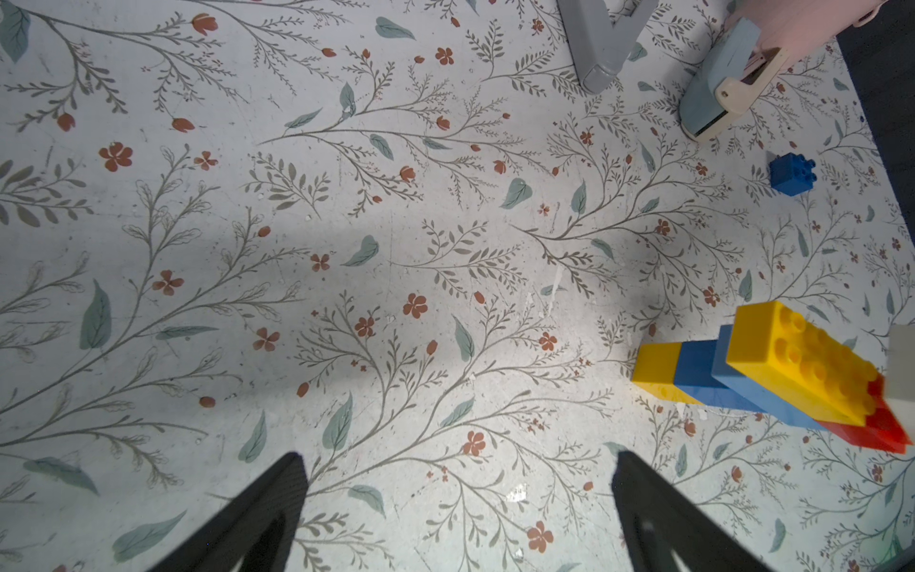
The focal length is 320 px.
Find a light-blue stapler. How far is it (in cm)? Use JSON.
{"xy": [717, 93], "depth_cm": 29.9}
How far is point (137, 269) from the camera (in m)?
0.18
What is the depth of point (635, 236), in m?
0.29
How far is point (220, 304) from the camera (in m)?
0.19
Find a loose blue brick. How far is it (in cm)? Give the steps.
Location: (791, 174)
Endpoints: (790, 153), (794, 195)
Apparent size = √((794 − 790)² + (195 − 153)²) = 42 px
Actual size ≈ 4.4 cm
Distance = focal length × actual size ÷ apparent size = 320 × 4.4 ÷ 42 = 33.5 cm
